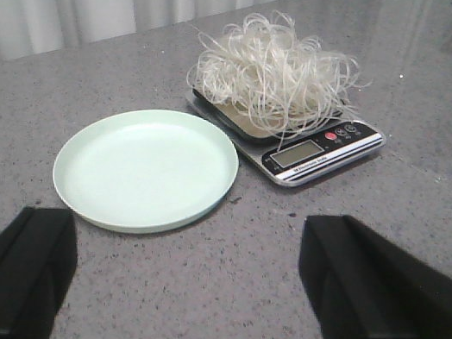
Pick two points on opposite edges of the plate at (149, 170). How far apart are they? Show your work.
Physical span ≈ 18.0 cm
Opposite edges: (54, 183), (237, 160)
Span in the image = √((237 - 54)² + (183 - 160)²) = 184 px
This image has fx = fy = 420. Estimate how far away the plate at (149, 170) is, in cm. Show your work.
Depth = focal length × physical span / span in the image = 420 × 18.0 / 184 = 41.1 cm
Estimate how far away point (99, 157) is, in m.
0.457
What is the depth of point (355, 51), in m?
0.678
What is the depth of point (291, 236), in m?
0.371
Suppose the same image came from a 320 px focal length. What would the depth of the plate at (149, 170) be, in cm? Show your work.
Depth = focal length × physical span / span in the image = 320 × 18.0 / 184 = 31.3 cm
